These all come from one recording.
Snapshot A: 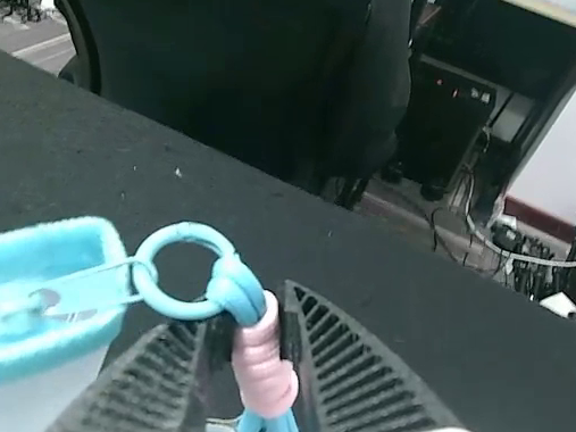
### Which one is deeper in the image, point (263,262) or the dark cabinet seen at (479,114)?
the dark cabinet seen at (479,114)

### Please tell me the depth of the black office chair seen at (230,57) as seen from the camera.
59.1 centimetres

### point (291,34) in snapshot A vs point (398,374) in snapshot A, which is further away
point (291,34) in snapshot A

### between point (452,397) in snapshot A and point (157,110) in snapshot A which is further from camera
point (157,110) in snapshot A

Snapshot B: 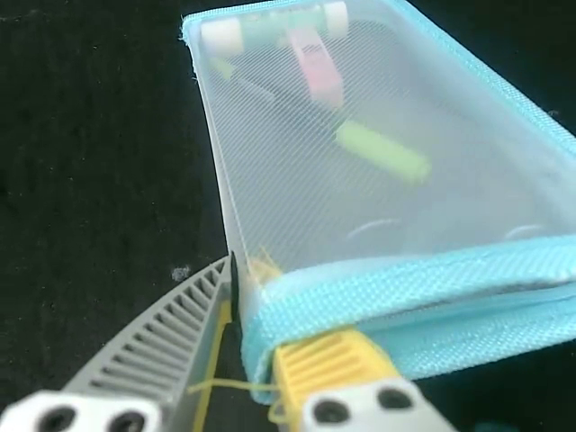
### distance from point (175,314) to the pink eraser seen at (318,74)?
17.3 centimetres

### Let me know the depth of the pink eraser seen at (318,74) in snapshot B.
23.4 centimetres

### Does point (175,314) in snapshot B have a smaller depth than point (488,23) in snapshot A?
yes

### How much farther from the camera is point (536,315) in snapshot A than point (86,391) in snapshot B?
32.0 centimetres

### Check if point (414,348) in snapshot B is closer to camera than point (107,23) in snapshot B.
yes

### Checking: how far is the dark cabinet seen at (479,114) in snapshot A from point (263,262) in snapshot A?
106.0 centimetres

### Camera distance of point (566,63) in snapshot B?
24.9 centimetres

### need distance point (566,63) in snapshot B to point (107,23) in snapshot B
28.0 centimetres

